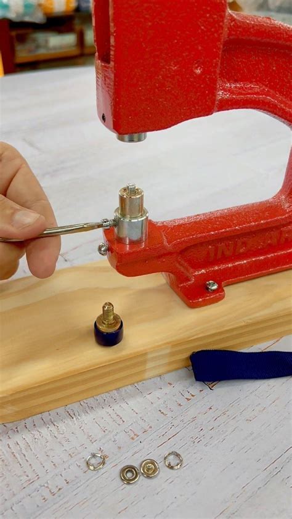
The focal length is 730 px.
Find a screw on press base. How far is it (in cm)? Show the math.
Pixel: (108, 326)
Endpoints: (108, 302), (108, 345)
Apparent size = 345 − 302 = 43 px
Actual size ≈ 2.5 cm
Distance from the camera = focal length × actual size ÷ apparent size = 730 × 2.5 ÷ 43 = 42.4 cm
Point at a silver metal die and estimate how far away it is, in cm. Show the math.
Pixel: (131, 216)
Endpoints: (130, 183), (131, 243)
Apparent size = √((131 − 130)² + (243 − 183)²) = 60 px
Actual size ≈ 3.4 cm
Distance from the camera = focal length × actual size ÷ apparent size = 730 × 3.4 ÷ 60 = 41.4 cm
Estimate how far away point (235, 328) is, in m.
0.45
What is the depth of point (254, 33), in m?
0.38
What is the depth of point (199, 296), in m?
0.46
